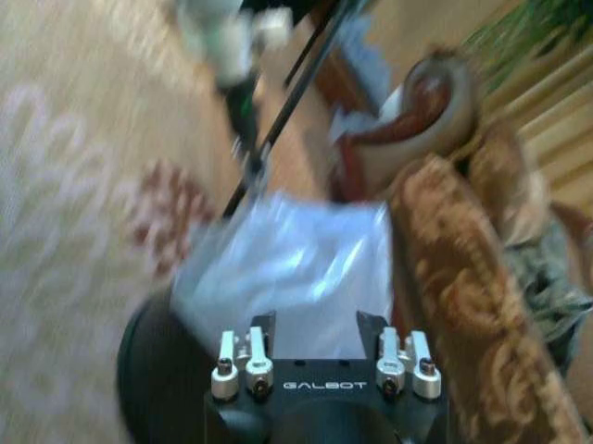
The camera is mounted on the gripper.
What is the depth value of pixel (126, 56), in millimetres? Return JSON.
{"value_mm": 653}
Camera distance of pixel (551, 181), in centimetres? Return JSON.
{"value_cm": 207.9}
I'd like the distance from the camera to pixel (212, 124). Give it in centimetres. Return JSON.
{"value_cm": 82.0}
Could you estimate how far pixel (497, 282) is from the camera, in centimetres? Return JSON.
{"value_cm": 75.6}
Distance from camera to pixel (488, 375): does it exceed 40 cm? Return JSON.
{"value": true}
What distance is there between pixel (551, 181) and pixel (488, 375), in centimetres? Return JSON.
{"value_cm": 197.8}
